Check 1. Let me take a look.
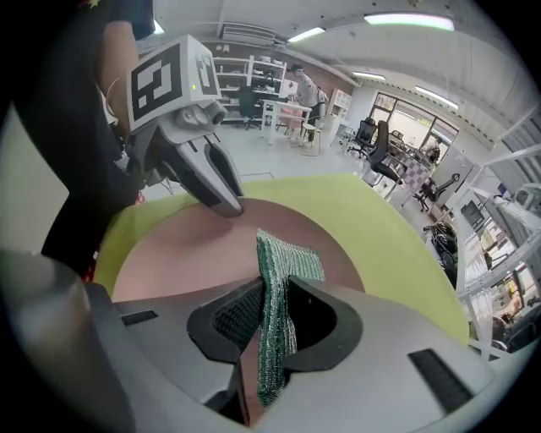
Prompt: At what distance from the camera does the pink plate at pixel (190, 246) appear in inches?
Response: 5.5 inches.

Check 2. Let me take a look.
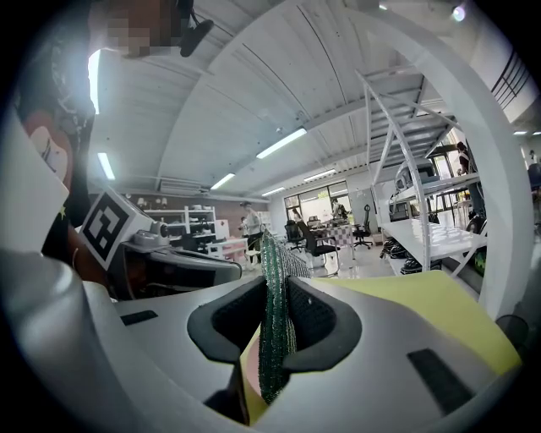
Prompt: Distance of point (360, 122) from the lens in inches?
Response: 88.9 inches.

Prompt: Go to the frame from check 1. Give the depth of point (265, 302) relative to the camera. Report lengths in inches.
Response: 3.4 inches.

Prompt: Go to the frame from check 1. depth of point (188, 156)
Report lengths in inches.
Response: 3.7 inches.

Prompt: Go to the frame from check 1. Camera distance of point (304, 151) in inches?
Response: 98.0 inches.

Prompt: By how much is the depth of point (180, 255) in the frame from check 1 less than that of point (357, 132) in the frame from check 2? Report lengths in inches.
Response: 98.7 inches.

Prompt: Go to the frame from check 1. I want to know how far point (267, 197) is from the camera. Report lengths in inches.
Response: 9.2 inches.

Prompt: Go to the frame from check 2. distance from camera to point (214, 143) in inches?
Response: 96.0 inches.

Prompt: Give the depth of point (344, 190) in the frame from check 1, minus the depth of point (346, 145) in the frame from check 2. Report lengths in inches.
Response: -115.8 inches.

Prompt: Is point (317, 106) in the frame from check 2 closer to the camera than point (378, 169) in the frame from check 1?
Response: Nope.

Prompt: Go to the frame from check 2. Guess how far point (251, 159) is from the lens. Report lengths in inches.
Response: 126.7 inches.

